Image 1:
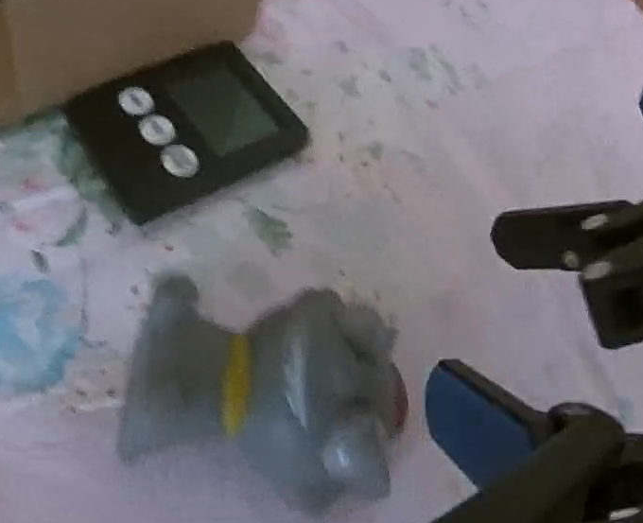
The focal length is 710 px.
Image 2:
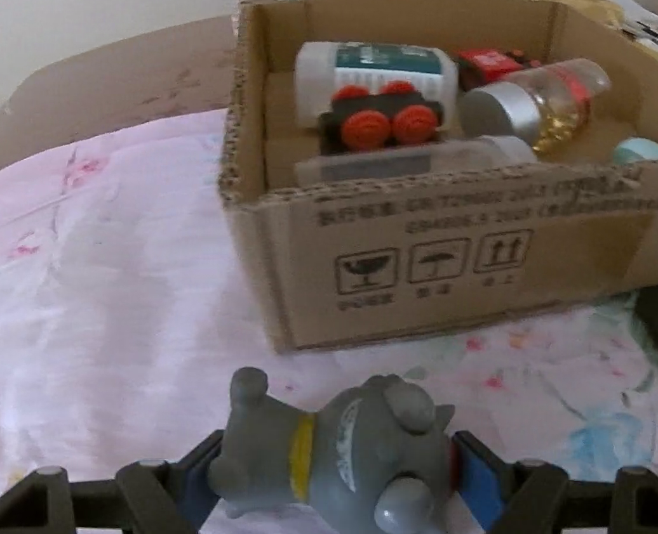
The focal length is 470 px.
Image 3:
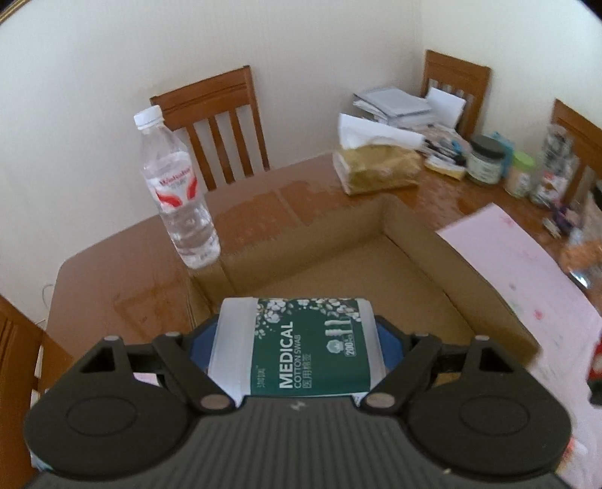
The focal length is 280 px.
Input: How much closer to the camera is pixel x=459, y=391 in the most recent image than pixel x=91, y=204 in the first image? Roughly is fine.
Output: 153 mm
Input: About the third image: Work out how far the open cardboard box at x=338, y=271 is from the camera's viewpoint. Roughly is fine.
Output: around 330 mm
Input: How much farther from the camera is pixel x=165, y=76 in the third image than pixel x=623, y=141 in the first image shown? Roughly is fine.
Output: 512 mm
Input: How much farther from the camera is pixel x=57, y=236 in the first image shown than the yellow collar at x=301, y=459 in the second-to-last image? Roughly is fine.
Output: 80 mm
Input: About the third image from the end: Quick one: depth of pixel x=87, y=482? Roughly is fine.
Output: around 171 mm
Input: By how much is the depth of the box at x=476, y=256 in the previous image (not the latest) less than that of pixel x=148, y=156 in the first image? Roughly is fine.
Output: 60 mm
